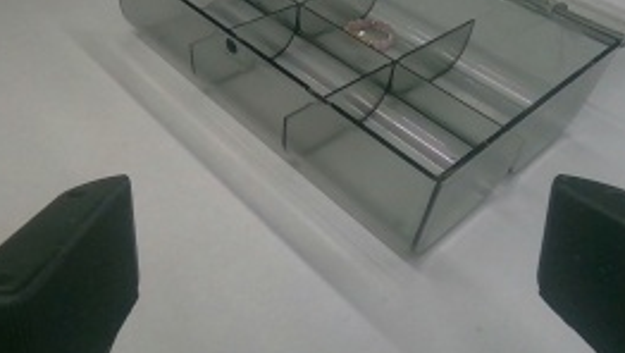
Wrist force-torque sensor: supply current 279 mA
[request] Which is the more faraway one, the surface at 275,165 or the surface at 15,332?
[reply] surface at 275,165
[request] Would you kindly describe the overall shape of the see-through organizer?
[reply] It is rectangular, with thin walls and an open top.
[request] closer one? the box seen at 363,163 / the surface at 101,8
[reply] box seen at 363,163
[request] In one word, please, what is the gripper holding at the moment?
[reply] Nothing
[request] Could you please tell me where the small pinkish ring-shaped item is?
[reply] Inside the clear divided tray
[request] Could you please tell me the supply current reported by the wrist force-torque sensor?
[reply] 279 mA
[request] If I'm looking through this camera, how far away is the surface at 175,330 in cm? Leave out the unit.
[reply] 15.2
